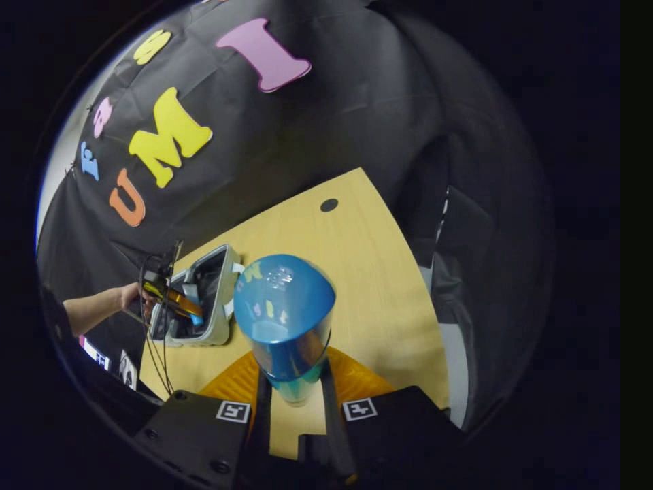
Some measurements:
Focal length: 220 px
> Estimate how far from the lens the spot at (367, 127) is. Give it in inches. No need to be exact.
~27 inches
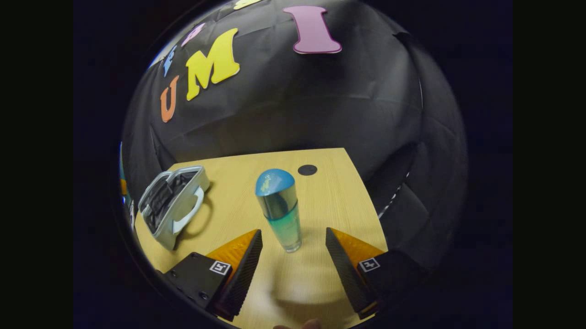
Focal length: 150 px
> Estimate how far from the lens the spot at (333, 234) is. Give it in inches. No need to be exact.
~5 inches
